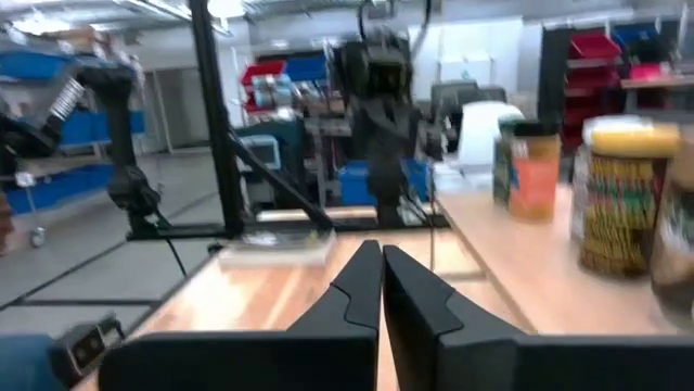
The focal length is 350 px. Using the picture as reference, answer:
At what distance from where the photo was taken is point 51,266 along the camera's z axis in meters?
2.691

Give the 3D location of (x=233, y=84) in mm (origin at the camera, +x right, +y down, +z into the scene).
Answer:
(-1490, -1490, 4511)

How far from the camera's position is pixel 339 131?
40.1cm

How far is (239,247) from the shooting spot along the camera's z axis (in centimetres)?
72.9

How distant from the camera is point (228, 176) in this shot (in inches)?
31.07

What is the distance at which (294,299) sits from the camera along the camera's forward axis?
1.794 feet

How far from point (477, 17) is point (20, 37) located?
14.602 ft

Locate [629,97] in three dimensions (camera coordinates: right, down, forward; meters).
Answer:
(2.995, -1.095, 3.712)

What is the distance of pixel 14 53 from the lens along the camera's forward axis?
2933 millimetres

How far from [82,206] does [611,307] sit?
5.204 meters

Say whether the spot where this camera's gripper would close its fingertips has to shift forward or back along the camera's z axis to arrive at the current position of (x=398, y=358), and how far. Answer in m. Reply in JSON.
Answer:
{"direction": "back", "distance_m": 0.025}

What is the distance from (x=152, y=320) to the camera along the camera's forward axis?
1.700 feet

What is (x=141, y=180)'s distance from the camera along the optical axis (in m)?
0.818

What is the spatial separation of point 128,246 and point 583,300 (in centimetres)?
345.2

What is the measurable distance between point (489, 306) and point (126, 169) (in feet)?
2.613

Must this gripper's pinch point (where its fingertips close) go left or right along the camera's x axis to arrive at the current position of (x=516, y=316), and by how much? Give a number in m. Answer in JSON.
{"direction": "right", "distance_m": 0.104}

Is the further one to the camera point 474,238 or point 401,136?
point 474,238

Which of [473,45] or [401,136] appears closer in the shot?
[401,136]

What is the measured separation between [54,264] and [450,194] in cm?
333.1

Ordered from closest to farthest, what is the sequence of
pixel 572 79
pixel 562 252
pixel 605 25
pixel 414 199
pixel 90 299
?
1. pixel 562 252
2. pixel 414 199
3. pixel 90 299
4. pixel 605 25
5. pixel 572 79

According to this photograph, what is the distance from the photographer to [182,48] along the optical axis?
15.191 ft

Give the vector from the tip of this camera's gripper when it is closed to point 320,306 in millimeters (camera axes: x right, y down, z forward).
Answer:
(-16, 2, -43)

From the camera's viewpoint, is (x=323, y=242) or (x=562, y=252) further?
(x=323, y=242)

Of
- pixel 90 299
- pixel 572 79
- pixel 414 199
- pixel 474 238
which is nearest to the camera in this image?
pixel 474 238

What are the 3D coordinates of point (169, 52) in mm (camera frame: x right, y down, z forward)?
(-2356, -1929, 4571)

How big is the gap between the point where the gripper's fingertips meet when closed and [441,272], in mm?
516

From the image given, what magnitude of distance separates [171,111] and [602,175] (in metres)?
5.529
